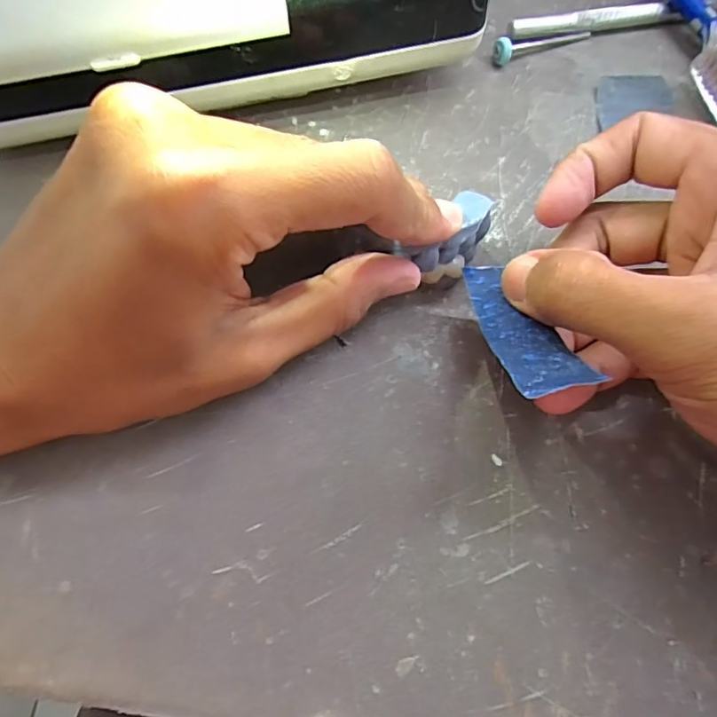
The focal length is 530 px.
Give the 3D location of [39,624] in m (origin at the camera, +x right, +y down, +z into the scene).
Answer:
(-0.089, 0.074, 0.147)

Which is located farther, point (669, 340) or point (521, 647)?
point (521, 647)

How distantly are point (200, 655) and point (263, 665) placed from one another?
18 mm

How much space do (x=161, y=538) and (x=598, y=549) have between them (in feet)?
0.431

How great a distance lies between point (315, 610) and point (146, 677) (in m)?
0.049

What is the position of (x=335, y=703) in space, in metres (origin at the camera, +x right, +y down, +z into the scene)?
(-0.006, 0.094, 0.144)

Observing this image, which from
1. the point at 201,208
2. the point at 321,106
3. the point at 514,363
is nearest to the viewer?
the point at 201,208

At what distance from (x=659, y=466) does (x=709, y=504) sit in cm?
1.8

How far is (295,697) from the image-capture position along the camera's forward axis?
0.474 feet

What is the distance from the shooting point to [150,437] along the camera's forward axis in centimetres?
16.8

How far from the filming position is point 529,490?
6.48 inches

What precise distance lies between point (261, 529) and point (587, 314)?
0.110 m

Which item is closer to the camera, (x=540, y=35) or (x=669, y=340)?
(x=669, y=340)

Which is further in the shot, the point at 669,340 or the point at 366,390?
the point at 366,390

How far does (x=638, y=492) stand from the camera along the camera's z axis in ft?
0.543

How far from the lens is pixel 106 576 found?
0.501 ft

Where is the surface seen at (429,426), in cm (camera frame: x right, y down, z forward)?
(2.3, 2.2, 17.1)

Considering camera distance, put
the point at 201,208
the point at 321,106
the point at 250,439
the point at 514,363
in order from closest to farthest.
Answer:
the point at 201,208 → the point at 514,363 → the point at 250,439 → the point at 321,106

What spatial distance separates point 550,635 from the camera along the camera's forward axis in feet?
0.494

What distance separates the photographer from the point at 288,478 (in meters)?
0.164

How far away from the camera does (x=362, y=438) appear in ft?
0.553

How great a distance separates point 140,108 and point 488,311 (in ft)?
0.345

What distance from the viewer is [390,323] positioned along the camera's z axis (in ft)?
0.600
